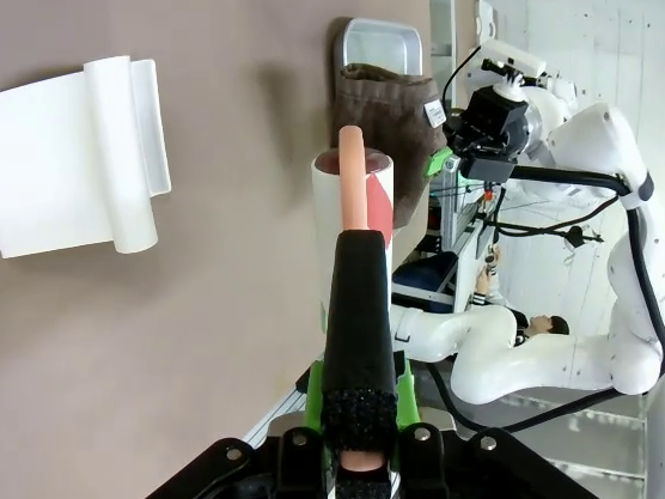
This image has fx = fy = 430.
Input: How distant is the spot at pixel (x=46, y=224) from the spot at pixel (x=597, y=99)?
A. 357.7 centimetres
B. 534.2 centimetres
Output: A. 357.7 centimetres
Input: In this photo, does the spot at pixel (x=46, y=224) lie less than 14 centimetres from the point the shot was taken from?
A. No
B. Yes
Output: A. No
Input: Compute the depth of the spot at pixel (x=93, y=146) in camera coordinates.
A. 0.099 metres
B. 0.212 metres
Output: B. 0.212 metres
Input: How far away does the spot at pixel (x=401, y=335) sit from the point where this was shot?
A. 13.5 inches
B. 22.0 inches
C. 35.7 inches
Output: C. 35.7 inches
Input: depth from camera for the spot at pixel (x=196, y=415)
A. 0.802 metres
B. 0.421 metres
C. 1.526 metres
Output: B. 0.421 metres
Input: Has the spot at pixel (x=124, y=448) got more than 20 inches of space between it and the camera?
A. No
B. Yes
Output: A. No
